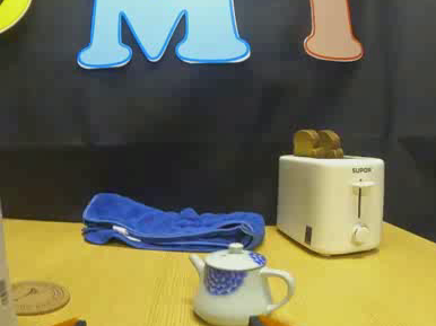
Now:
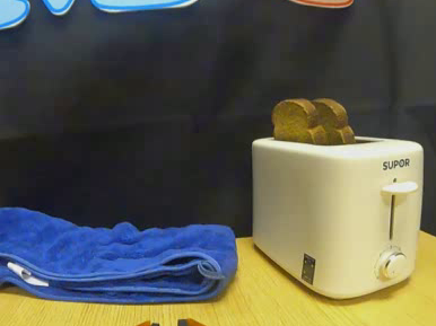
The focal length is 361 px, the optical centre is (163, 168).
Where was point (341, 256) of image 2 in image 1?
[328, 227]
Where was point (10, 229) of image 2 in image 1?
[109, 207]
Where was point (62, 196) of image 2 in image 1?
[146, 187]
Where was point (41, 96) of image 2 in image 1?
[137, 117]
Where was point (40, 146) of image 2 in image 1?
[134, 151]
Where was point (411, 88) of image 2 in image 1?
[402, 122]
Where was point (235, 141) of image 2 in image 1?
[270, 157]
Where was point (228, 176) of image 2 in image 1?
[261, 180]
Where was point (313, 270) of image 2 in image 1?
[311, 236]
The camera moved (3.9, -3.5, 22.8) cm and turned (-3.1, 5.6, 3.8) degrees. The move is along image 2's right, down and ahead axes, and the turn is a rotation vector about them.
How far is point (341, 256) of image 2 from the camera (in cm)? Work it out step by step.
Same point in image 1: (328, 227)
Lens distortion: too large to triangulate
Estimated depth: about 29.0 cm
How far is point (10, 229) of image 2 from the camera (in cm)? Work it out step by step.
Same point in image 1: (109, 207)
Lens distortion: too large to triangulate
Estimated depth: about 45.1 cm
